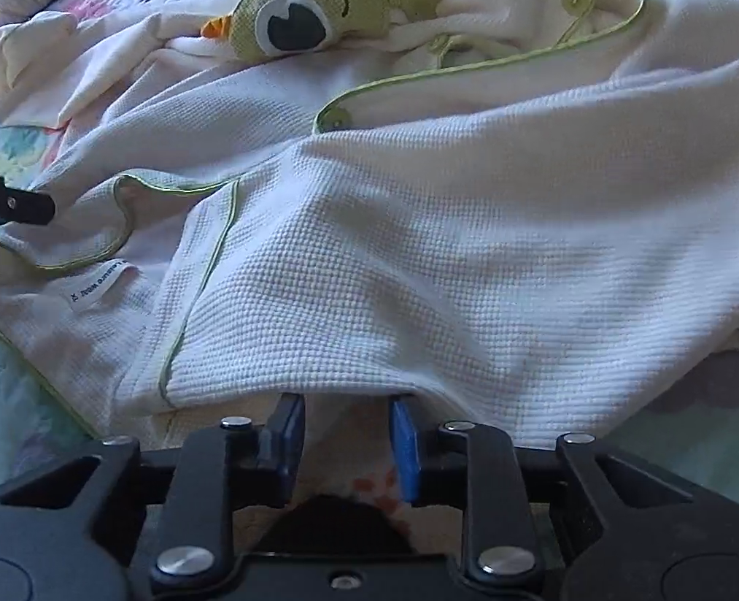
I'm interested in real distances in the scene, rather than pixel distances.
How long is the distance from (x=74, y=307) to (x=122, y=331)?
0.148 feet

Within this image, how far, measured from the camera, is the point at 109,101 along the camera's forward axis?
36.0 cm

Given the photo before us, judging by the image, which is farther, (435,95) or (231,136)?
(231,136)

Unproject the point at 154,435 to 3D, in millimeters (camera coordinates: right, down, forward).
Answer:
(-72, 46, 171)

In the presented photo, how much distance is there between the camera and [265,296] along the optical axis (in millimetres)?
160

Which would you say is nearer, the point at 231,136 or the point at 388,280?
the point at 388,280

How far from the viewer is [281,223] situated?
173mm

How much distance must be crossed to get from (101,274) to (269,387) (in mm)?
151

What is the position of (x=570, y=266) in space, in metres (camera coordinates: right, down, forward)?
(0.075, -0.012, 0.194)

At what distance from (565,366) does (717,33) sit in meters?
0.186

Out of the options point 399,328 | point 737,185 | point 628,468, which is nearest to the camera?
point 628,468

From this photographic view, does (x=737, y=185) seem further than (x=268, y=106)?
No

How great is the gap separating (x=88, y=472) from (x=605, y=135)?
0.213m

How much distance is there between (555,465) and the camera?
0.286 ft

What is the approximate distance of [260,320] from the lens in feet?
0.514

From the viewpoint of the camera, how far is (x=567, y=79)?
22.4 centimetres

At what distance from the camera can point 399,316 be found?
0.161 metres

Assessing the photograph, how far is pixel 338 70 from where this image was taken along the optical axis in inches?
12.06

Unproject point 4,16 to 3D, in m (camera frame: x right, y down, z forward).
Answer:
(-0.506, -0.393, 0.554)

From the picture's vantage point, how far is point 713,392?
0.585 ft

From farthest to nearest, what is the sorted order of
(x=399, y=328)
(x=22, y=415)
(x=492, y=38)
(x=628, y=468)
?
(x=492, y=38) → (x=22, y=415) → (x=399, y=328) → (x=628, y=468)

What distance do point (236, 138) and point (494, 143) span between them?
15.2cm

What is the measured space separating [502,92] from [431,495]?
0.205m
